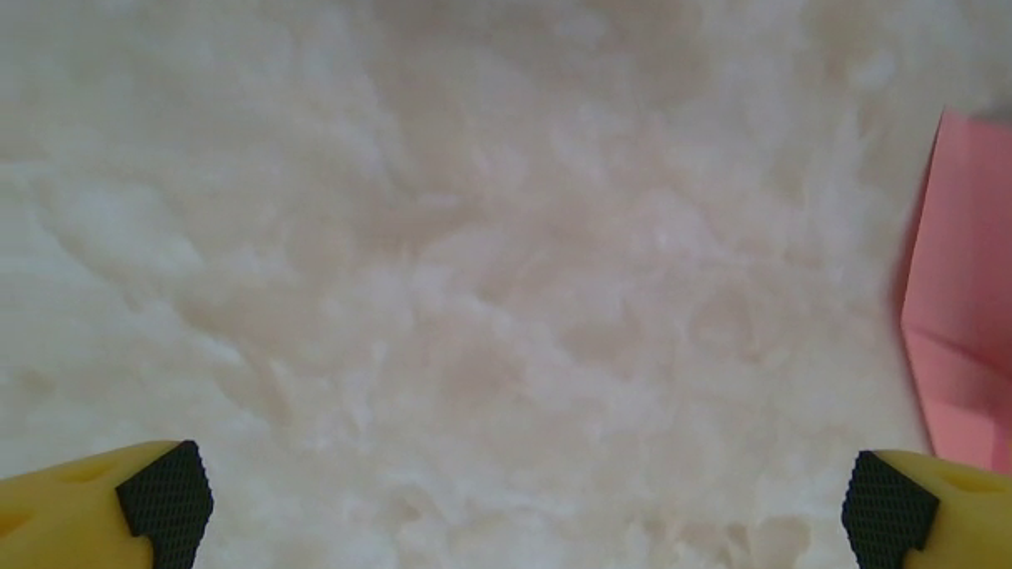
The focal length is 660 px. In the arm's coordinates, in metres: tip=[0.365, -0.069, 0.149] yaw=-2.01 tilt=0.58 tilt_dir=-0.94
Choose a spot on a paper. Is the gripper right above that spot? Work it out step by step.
Paper: at (986, 283)
Spot straight below the gripper: (404, 357)
Error right in the picture ≈ 0.255 m
Error up in the picture ≈ 0.025 m
Picture right, in the arm's axes = (cos(yaw), sin(yaw)) = (cos(-2.01), sin(-2.01)) = (-0.425, -0.905)
Picture up, in the arm's axes = (-sin(yaw), cos(yaw)) = (0.905, -0.425)
Move = error right · picture right + error up · picture up = 0.255 · (-0.425, -0.905) + 0.025 · (0.905, -0.425) = (-0.086, -0.241) m
Target = tip + move = (0.365, -0.069) + (-0.086, -0.241) = (0.279, -0.310) m
Distance to move = √((-0.086)² + (-0.241)²) = 0.256 m
Lined up (within 0.02 m)? 0.256 ≥ 0.02, so no
